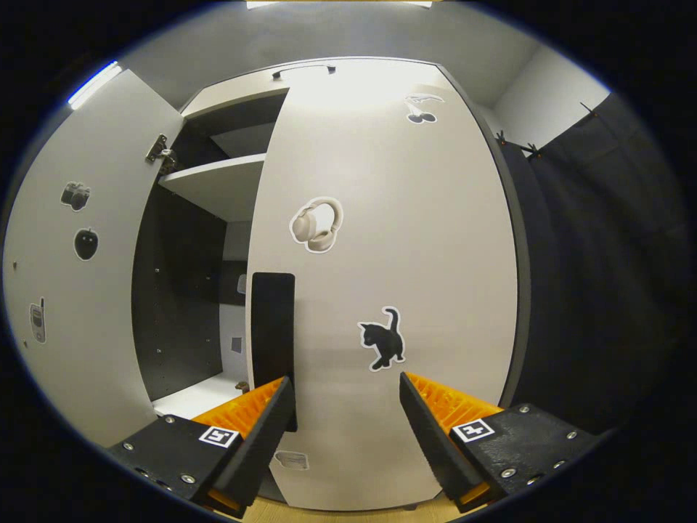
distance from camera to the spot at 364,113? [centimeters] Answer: 22.3 cm, roughly.
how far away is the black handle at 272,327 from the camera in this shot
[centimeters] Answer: About 14.9 cm from the camera.
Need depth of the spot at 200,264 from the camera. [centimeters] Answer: Somewhere near 42.8 cm.
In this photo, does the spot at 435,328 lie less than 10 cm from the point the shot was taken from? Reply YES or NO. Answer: NO
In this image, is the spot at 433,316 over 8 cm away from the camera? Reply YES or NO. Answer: YES
